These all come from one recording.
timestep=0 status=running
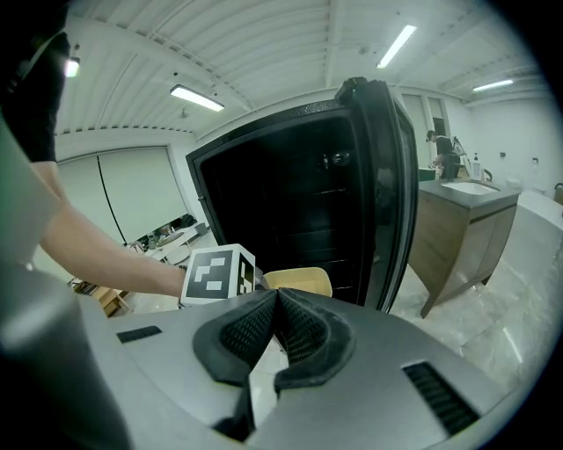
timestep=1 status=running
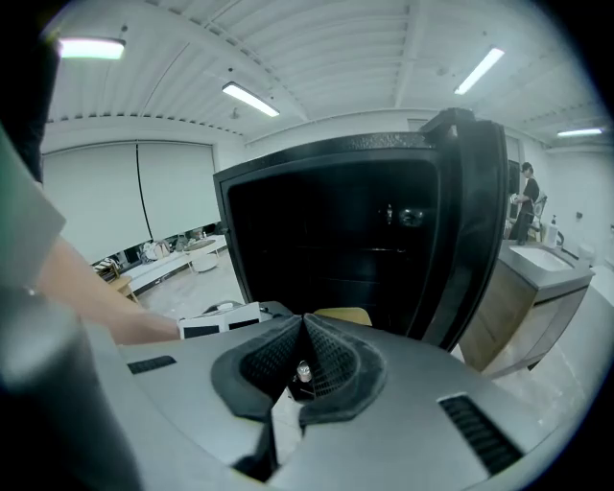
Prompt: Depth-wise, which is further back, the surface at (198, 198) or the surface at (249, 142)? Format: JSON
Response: {"answer": "surface at (249, 142)"}

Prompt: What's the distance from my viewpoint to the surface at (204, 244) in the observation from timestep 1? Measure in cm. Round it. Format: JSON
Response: {"answer_cm": 238}

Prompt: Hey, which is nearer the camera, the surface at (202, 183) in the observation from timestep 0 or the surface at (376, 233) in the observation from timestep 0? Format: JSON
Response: {"answer": "surface at (376, 233) in the observation from timestep 0"}

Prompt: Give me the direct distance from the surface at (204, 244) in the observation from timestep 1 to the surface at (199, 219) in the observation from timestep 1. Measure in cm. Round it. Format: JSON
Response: {"answer_cm": 88}

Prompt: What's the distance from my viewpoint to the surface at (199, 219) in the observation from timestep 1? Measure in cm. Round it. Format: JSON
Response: {"answer_cm": 281}

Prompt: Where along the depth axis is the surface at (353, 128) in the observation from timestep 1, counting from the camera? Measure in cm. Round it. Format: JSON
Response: {"answer_cm": 262}

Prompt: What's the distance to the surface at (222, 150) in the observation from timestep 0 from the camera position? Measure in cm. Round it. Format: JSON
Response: {"answer_cm": 25}

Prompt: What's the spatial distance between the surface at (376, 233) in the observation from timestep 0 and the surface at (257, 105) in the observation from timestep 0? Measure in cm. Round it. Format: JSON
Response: {"answer_cm": 403}

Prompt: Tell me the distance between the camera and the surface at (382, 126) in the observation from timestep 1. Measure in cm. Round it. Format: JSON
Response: {"answer_cm": 238}

